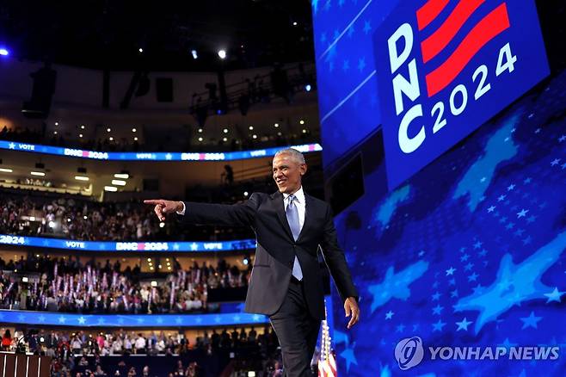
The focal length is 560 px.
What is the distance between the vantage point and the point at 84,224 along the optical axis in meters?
28.8

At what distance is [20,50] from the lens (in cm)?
1529

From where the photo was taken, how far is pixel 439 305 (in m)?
4.48

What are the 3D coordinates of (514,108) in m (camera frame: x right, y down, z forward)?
(1.67, -0.58, 4.01)

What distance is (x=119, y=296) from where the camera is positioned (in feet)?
81.5

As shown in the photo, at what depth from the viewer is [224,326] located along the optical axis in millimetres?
29062

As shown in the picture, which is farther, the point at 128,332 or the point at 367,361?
the point at 128,332

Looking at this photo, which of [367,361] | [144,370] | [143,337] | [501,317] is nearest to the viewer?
[501,317]

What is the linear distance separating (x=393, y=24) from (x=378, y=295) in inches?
105

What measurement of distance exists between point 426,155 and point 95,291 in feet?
75.0

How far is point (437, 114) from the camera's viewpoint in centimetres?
486

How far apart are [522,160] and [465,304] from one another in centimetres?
117

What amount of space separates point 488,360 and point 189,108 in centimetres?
2677

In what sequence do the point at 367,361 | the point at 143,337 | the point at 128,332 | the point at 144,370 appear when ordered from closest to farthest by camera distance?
the point at 367,361 → the point at 144,370 → the point at 143,337 → the point at 128,332

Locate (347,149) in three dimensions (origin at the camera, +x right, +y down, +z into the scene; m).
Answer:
(0.72, -0.44, 6.19)

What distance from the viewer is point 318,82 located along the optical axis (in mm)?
6891

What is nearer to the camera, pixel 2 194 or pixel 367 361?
pixel 367 361

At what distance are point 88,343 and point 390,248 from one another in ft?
63.3

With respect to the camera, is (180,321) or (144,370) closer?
(144,370)

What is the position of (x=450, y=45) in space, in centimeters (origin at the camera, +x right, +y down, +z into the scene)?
(143, -122, 475)

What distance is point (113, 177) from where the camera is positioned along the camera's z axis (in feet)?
110

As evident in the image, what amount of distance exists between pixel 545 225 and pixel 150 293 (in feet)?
77.3

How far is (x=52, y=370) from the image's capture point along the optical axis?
17453mm
